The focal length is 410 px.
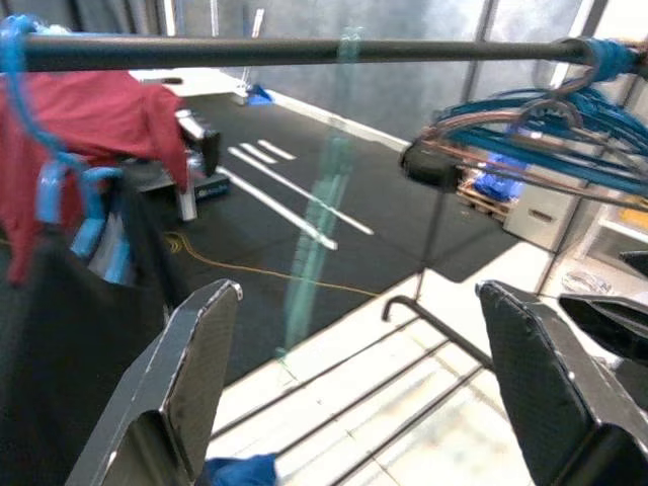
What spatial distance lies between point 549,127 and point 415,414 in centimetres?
72.0

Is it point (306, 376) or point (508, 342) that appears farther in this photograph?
point (306, 376)

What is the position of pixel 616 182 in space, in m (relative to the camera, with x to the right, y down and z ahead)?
(0.370, -0.074, 0.522)

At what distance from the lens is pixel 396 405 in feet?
3.282

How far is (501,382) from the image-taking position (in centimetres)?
9.3

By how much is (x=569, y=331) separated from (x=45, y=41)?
0.205 metres

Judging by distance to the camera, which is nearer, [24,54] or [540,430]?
[540,430]

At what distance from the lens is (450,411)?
100.3 centimetres

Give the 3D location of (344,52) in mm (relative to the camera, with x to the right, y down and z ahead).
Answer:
(10, -115, 248)

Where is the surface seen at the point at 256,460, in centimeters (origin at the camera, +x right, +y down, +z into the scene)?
(-13.3, 41.2, 76.2)

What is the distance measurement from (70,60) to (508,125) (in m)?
0.542

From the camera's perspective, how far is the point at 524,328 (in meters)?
0.084

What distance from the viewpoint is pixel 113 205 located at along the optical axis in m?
0.336

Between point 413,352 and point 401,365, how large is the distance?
6.4 cm

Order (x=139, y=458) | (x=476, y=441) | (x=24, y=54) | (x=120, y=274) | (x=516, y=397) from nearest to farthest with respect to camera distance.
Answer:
(x=139, y=458) → (x=516, y=397) → (x=24, y=54) → (x=120, y=274) → (x=476, y=441)

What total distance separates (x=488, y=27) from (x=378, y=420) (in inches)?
34.80

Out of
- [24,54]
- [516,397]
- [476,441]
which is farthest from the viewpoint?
[476,441]

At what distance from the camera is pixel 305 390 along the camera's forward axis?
1012 millimetres

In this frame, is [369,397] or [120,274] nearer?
[120,274]

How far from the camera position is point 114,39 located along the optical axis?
178 millimetres

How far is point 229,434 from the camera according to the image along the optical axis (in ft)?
2.961

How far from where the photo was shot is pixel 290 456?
2.879 ft

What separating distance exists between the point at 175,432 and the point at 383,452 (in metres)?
0.950
